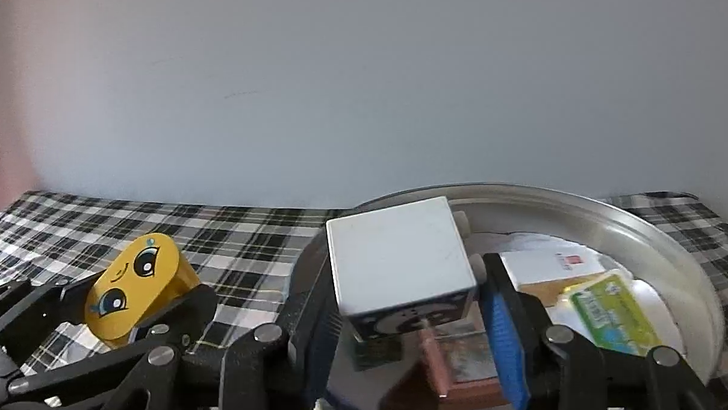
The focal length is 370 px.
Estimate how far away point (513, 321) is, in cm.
8.0
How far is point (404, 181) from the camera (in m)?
0.42
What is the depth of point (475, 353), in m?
0.17
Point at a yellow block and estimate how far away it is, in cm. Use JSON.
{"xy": [150, 272], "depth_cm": 12.7}
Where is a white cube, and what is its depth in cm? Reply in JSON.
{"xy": [401, 267], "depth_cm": 9.8}
